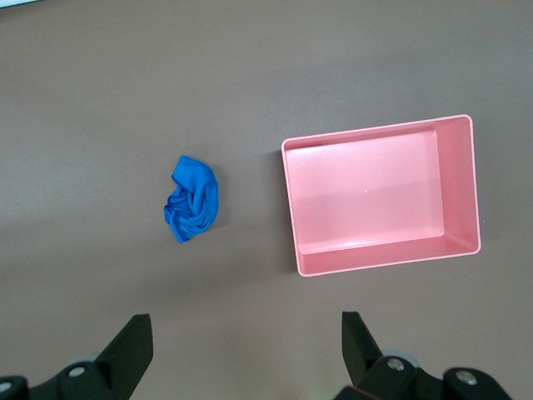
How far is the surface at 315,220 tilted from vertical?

about 88°

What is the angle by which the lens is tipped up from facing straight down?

about 7°

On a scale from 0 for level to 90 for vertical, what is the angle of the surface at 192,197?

about 40°

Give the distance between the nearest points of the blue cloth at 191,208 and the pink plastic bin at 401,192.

about 13.3 cm

